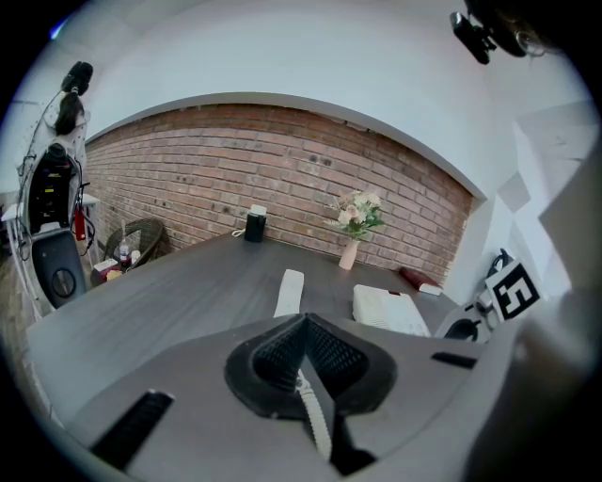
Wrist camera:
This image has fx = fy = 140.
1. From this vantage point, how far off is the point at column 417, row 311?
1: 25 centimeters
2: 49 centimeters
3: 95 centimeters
1
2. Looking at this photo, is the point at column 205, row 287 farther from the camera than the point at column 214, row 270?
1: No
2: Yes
1
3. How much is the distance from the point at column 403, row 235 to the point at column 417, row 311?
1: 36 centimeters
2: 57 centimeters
2
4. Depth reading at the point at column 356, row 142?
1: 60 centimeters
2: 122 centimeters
1
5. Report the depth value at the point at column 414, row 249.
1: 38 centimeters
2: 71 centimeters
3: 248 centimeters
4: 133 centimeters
2
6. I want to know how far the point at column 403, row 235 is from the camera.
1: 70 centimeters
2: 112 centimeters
1
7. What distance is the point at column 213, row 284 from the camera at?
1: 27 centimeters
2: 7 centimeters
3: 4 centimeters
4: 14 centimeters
1
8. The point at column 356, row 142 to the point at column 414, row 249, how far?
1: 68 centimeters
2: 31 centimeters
1
